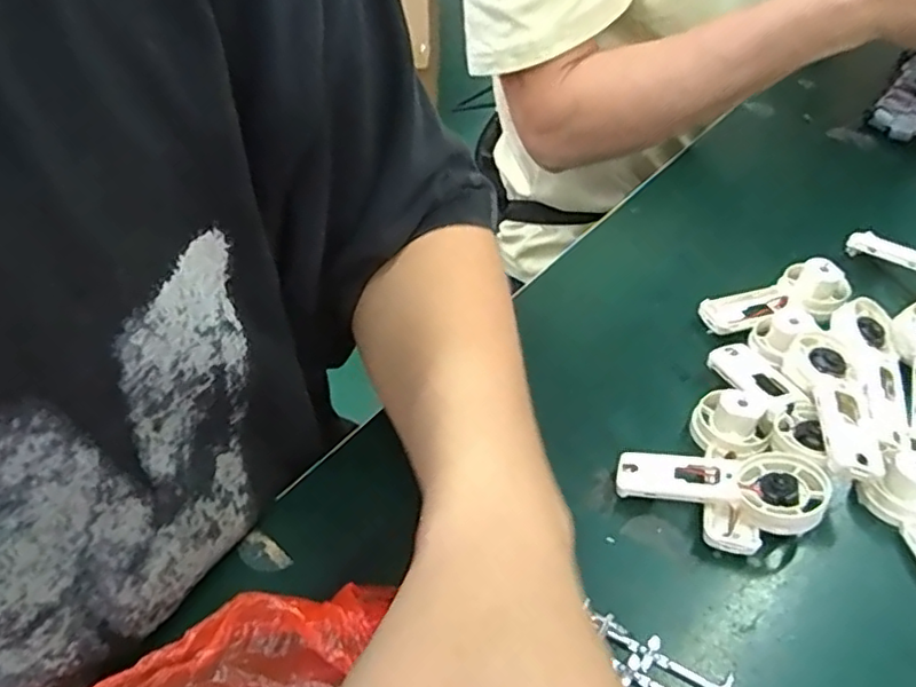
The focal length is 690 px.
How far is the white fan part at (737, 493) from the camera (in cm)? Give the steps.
Endpoints: (619, 460), (830, 502)
Actual size ≈ 10.4 cm
Size in the image = √((830 − 619)² + (502 − 460)²) = 215 px
Distance = focal length × actual size ÷ size in the image = 690 × 10.4 ÷ 215 = 33.4 cm
